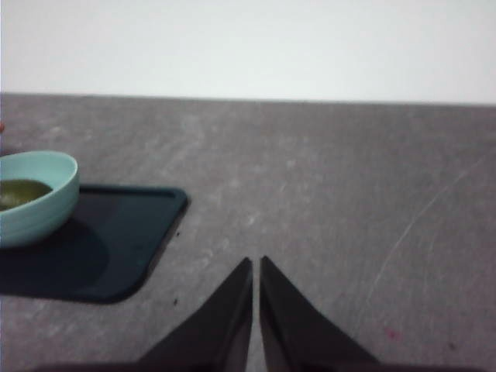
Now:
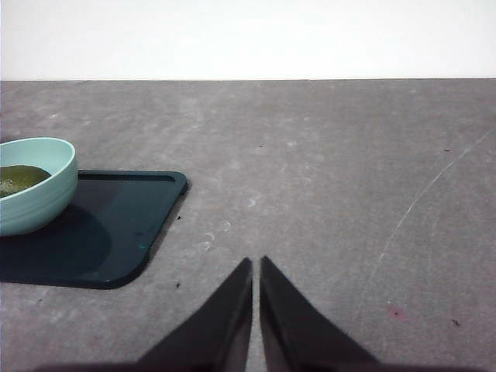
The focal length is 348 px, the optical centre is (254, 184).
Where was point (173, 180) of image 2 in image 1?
[173, 197]
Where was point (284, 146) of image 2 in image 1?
[284, 166]
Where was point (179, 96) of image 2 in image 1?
[181, 113]
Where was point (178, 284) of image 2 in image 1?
[176, 301]
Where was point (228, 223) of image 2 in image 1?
[226, 240]
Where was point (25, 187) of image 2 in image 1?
[26, 200]
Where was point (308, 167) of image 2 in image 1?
[306, 187]
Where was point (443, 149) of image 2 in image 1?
[439, 173]
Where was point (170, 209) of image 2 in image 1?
[170, 225]
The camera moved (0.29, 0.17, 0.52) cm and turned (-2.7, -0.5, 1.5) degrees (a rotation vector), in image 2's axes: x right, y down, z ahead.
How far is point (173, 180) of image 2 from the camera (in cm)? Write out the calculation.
Same point in image 1: (173, 197)
Lens distortion: small
With the camera's turn undone = (173, 197) rotated by (2.7, 0.5, -1.5) degrees = (176, 183)
Shift in x = 176 - 173 = 3 px, too small to triangulate
Depth ≈ 39.0 cm
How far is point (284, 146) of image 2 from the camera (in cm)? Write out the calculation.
Same point in image 1: (284, 166)
Lens distortion: small
With the camera's turn undone = (284, 166) rotated by (2.7, 0.5, -1.5) degrees = (286, 149)
Shift in y = 149 - 146 = 3 px, too small to triangulate
Depth ≈ 45.3 cm
